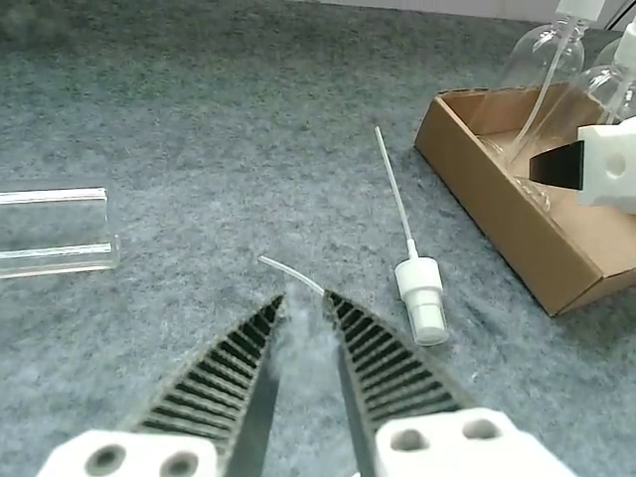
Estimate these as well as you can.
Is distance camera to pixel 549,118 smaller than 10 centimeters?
No.
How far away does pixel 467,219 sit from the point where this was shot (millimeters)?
293 millimeters.
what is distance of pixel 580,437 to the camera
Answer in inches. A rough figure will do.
8 inches.
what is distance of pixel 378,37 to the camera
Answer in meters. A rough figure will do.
0.42 meters.
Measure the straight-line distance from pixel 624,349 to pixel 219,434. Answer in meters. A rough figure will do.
0.26 meters.
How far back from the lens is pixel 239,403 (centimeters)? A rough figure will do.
9 centimeters.
